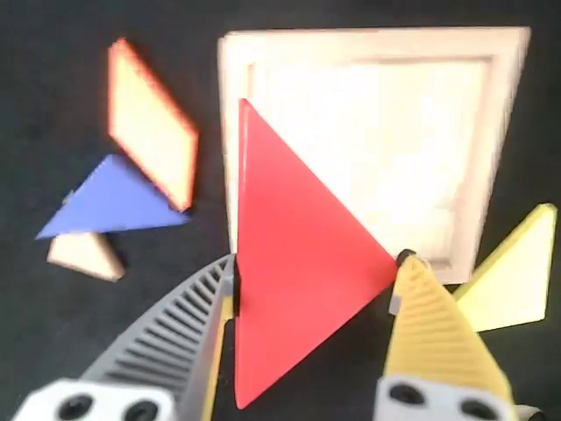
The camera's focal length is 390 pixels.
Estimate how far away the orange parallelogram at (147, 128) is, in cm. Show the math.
Physical size ≈ 3.3 cm
Opposite edges: (122, 149), (177, 104)
Size in the image = √((177 − 122)² + (149 − 104)²) = 71 px
Depth = focal length × physical size / size in the image = 390 × 3.3 / 71 = 18.1 cm
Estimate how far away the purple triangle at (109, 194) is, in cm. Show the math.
Physical size ≈ 3.5 cm
Opposite edges: (105, 157), (113, 231)
Size in the image = √((113 − 105)² + (231 − 157)²) = 74 px
Depth = focal length × physical size / size in the image = 390 × 3.5 / 74 = 18.4 cm
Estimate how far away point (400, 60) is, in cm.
17.3
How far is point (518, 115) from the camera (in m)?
0.19
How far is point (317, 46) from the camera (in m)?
0.17
